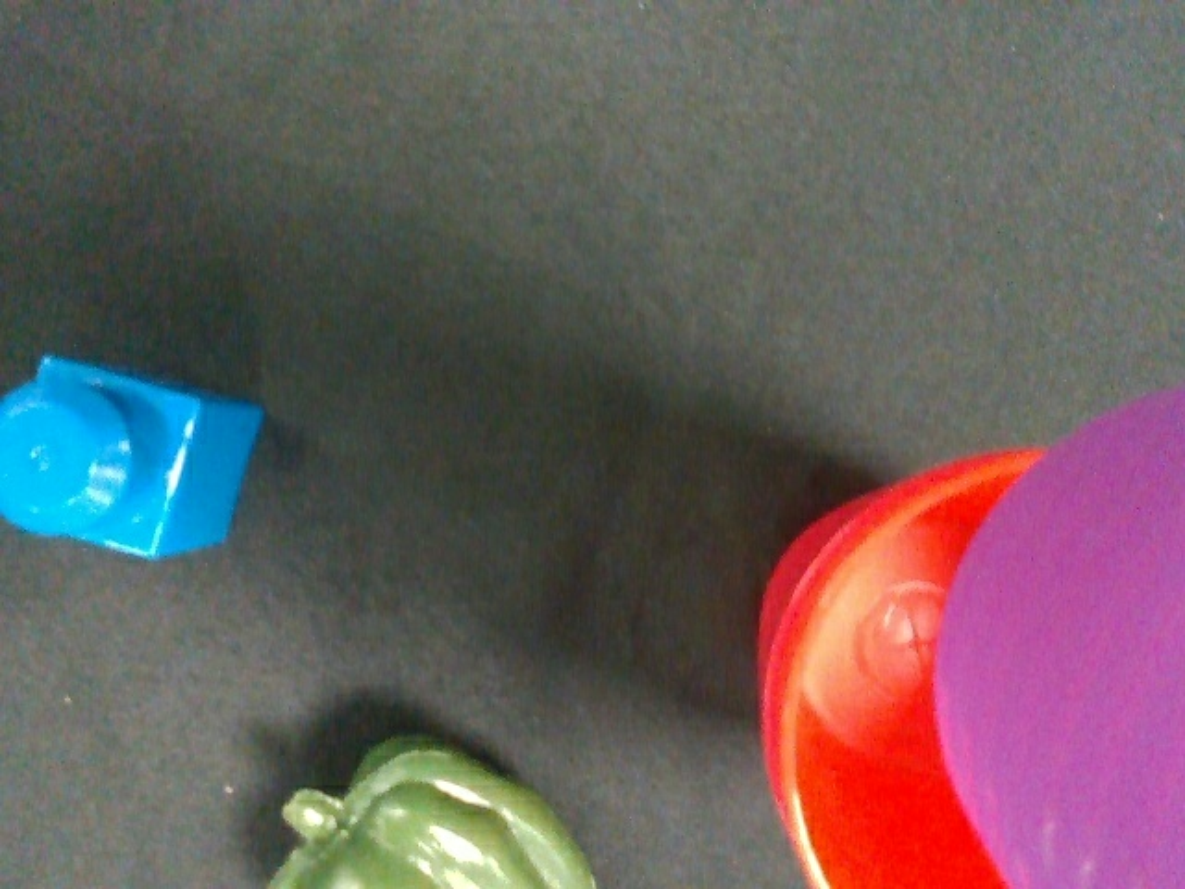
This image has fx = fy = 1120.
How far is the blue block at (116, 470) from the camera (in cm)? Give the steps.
True span ~ 3.1 cm
Opposite edges: (99, 545), (139, 379)
Span in the image = sqrt((139 - 99)**2 + (545 - 379)**2) = 171 px
Distance = focal length * true span / span in the image = 1120 * 3.1 / 171 = 20.3 cm
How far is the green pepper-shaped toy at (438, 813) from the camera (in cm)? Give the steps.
True span ~ 5.1 cm
Opposite edges: (282, 813), (552, 813)
Span in the image = 552 - 282 = 270 px
Distance = focal length * true span / span in the image = 1120 * 5.1 / 270 = 21.2 cm
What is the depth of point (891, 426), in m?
0.243
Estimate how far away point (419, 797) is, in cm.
20.9
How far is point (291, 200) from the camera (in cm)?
24.6
